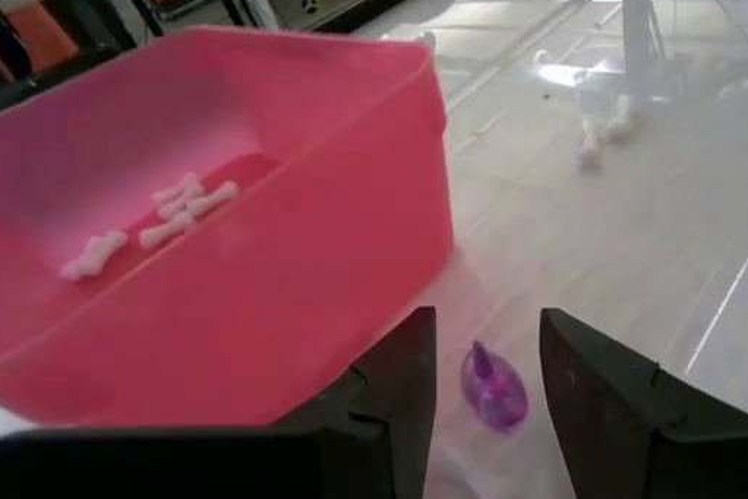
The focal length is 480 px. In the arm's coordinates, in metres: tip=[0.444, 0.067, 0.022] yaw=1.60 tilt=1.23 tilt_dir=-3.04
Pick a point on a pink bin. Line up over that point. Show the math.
Pink bin: at (223, 321)
Spot straight below the gripper: (500, 374)
Error right in the image ~ -0.056 m
Error up in the image ~ -0.003 m
Image right, in the arm's axes = (cos(yaw), sin(yaw)) = (cos(1.60), sin(1.60)) = (-0.029, 1.000)
Image up, in the arm's axes = (-sin(yaw), cos(yaw)) = (-1.000, -0.029)
Move = error right * image right + error up * image up = -0.056 * (-0.029, 1.000) + (-0.003) * (-1.000, -0.029) = (0.005, -0.056) m
Goal = tip + move = (0.444, 0.067) + (0.005, -0.056) = (0.449, 0.011) m
Length of the move = sqrt(0.005**2 + (-0.056)**2) = 0.056 m
Already lined up (within 0.02 m)? 0.056 >= 0.02, so no
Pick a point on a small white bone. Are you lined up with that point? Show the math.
Small white bone: at (154, 234)
Spot straight below the gripper: (500, 374)
Error right in the image ~ -0.148 m
Error up in the image ~ 0.092 m
Image right, in the arm's axes = (cos(yaw), sin(yaw)) = (cos(1.60), sin(1.60)) = (-0.029, 1.000)
Image up, in the arm's axes = (-sin(yaw), cos(yaw)) = (-1.000, -0.029)
Move = error right * image right + error up * image up = -0.148 * (-0.029, 1.000) + 0.092 * (-1.000, -0.029) = (-0.088, -0.151) m
Goal = tip + move = (0.444, 0.067) + (-0.088, -0.151) = (0.356, -0.084) m
Length of the move = sqrt((-0.088)**2 + (-0.151)**2) = 0.175 m
Lined up (within 0.02 m)? 0.175 >= 0.02, so no
